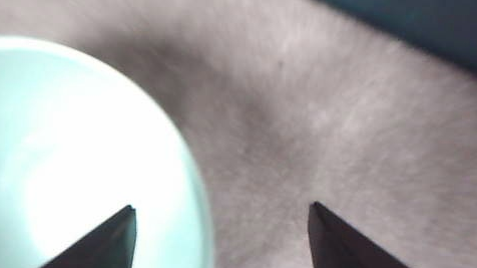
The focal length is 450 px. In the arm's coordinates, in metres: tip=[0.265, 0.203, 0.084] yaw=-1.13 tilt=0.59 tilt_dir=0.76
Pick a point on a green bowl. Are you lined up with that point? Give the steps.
Green bowl: at (25, 141)
Spot straight below the gripper: (251, 211)
Error right in the picture ≈ -0.088 m
Error up in the picture ≈ 0.026 m
Picture right, in the arm's axes = (cos(yaw), sin(yaw)) = (cos(-1.13), sin(-1.13)) = (0.427, -0.904)
Picture up, in the arm's axes = (-sin(yaw), cos(yaw)) = (0.904, 0.427)
Move = error right · picture right + error up · picture up = -0.088 · (0.427, -0.904) + 0.026 · (0.904, 0.427) = (-0.014, 0.091) m
Goal = tip + move = (0.265, 0.203) + (-0.014, 0.091) = (0.251, 0.294) m
Length of the move = √((-0.014)² + 0.091²) = 0.092 m
Lined up (within 0.02 m)? 0.092 ≥ 0.02, so no
